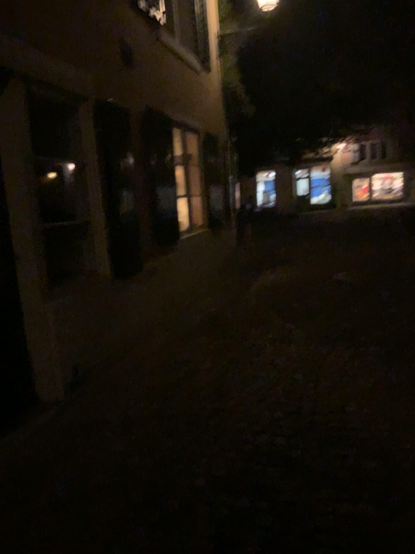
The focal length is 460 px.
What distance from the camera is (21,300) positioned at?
3.20m

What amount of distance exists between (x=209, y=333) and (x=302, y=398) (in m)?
1.47

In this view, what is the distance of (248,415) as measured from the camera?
3.11 meters

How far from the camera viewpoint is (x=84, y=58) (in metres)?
3.71

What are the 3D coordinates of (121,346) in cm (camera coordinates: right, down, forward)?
(-77, 68, 418)

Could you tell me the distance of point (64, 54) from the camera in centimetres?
348

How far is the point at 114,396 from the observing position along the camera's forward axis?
3439 millimetres

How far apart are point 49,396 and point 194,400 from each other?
3.36ft

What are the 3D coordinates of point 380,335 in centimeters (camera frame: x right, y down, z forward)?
(156, 58, 416)

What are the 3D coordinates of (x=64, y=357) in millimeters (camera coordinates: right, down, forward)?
(-1036, 629, 3395)

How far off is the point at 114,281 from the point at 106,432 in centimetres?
150

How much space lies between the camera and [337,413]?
9.92 ft

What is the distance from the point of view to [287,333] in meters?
4.43

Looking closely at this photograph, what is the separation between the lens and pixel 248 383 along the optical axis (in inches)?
141

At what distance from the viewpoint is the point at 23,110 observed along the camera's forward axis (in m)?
3.04
